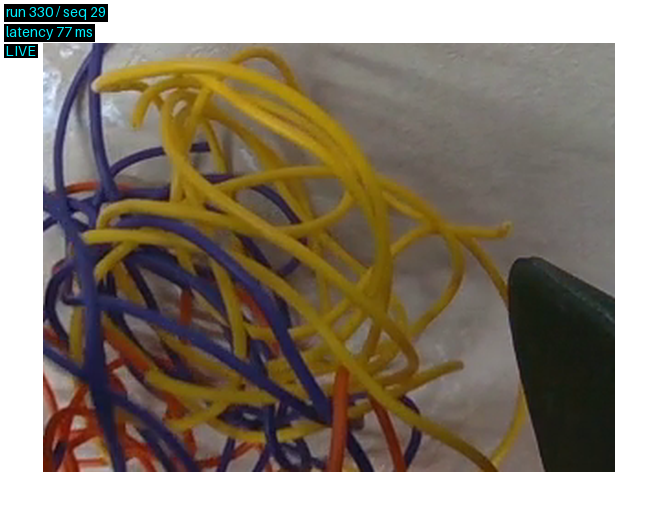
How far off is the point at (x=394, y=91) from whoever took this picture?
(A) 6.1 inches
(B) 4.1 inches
(A) 6.1 inches
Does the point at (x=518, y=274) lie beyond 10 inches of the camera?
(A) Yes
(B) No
(B) No
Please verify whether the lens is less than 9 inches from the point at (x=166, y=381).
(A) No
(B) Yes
(B) Yes
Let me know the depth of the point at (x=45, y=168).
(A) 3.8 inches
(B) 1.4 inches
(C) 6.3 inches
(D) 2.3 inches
(C) 6.3 inches
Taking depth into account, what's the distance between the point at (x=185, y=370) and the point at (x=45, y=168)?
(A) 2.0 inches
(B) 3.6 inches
(A) 2.0 inches
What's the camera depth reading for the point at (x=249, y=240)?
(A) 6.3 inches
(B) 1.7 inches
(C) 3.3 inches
(A) 6.3 inches
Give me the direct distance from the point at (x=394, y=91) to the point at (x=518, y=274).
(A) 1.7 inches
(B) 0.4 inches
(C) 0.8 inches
(A) 1.7 inches
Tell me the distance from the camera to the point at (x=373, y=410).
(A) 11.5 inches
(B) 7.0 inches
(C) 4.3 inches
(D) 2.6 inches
(B) 7.0 inches
